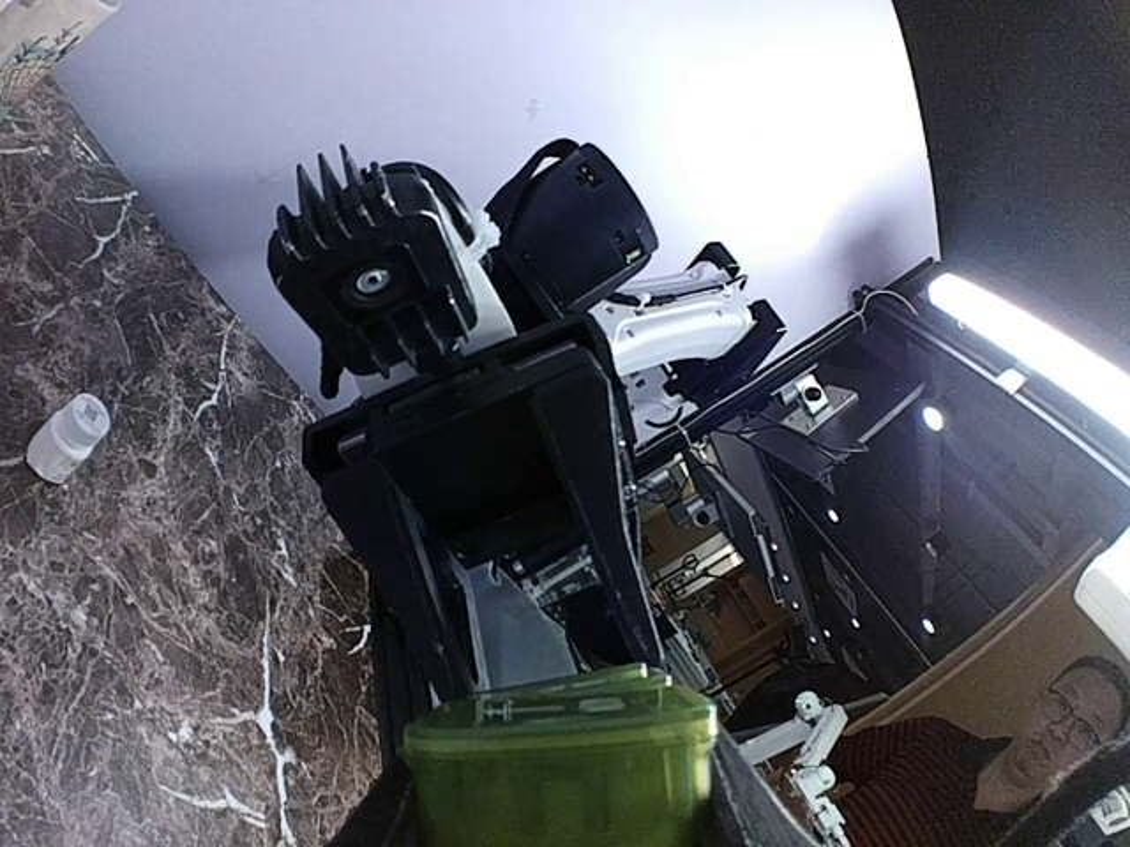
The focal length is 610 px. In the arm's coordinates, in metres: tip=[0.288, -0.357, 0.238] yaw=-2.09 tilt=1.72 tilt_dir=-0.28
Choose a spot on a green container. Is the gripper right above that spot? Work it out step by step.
Green container: pixel (578, 763)
Where the gripper would land: (564, 746)
Offset right in the picture ≈ -0.013 m (as if seen from straight overhead; perspective puts the point's pixel right of the landing spot)
Offset up in the picture ≈ -0.025 m
Picture right, in the arm's axes = (cos(yaw), sin(yaw)) = (cos(-2.09), sin(-2.09)) = (-0.496, -0.868)
Picture up, in the arm's axes = (-sin(yaw), cos(yaw)) = (0.868, -0.496)
Move = offset right * picture right + offset up * picture up = -0.013 * (-0.496, -0.868) + (-0.025) * (0.868, -0.496) = (-0.015, 0.024) m
Goal = tip + move = (0.288, -0.357) + (-0.015, 0.024) = (0.273, -0.333) m
Length of the move = sqrt((-0.015)^2 + 0.024^2) = 0.028 m
Lined up (within 0.02 m)? 0.028 >= 0.02, so no
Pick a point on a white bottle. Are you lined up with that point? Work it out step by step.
White bottle: pixel (76, 427)
Where the gripper would land: (564, 746)
Offset right in the picture ≈ -0.161 m
Offset up in the picture ≈ 0.148 m
Picture right, in the arm's axes = (cos(yaw), sin(yaw)) = (cos(-2.09), sin(-2.09)) = (-0.496, -0.868)
Picture up, in the arm's axes = (-sin(yaw), cos(yaw)) = (0.868, -0.496)
Move = offset right * picture right + offset up * picture up = -0.161 * (-0.496, -0.868) + 0.148 * (0.868, -0.496) = (0.208, 0.066) m
Goal = tip + move = (0.288, -0.357) + (0.208, 0.066) = (0.496, -0.291) m
Length of the move = sqrt(0.208^2 + 0.066^2) = 0.218 m
Lined up (within 0.02 m)? 0.218 >= 0.02, so no
